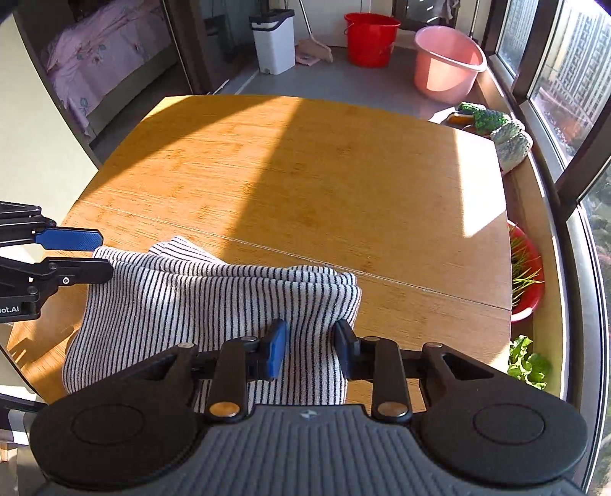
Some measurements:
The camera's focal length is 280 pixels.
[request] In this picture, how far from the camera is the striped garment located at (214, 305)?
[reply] 14.3 cm
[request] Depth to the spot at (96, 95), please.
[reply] 100.3 cm
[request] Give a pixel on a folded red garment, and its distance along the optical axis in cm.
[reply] not found
